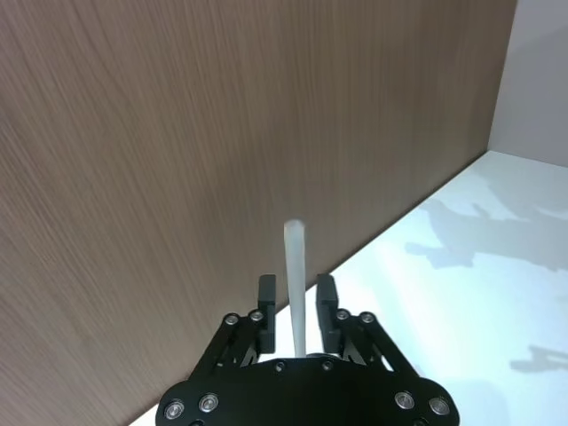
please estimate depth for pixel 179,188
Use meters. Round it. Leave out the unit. 0.29
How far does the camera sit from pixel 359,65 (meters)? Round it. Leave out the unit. 0.38
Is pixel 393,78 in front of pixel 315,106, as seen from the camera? No
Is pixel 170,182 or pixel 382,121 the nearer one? pixel 170,182
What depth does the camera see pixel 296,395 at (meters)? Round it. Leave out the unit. 0.11
